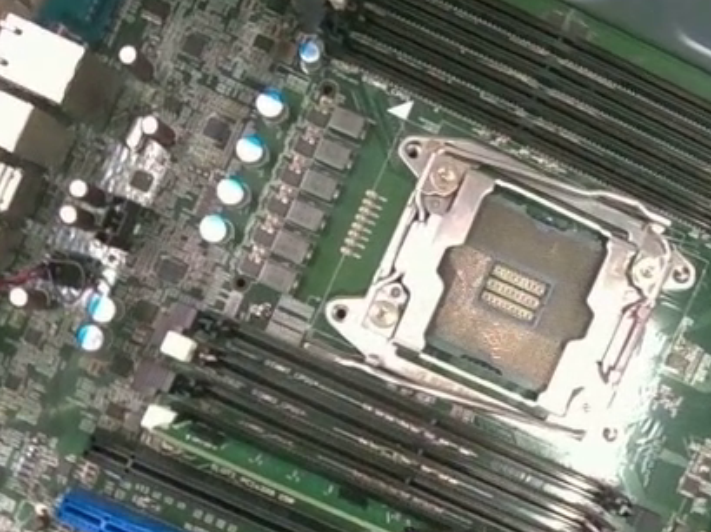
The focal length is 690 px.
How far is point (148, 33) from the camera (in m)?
0.21
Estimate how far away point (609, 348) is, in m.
0.21
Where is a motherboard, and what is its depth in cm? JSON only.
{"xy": [414, 249], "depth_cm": 20.9}
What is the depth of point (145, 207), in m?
0.21
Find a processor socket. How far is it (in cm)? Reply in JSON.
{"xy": [511, 296], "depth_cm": 21.6}
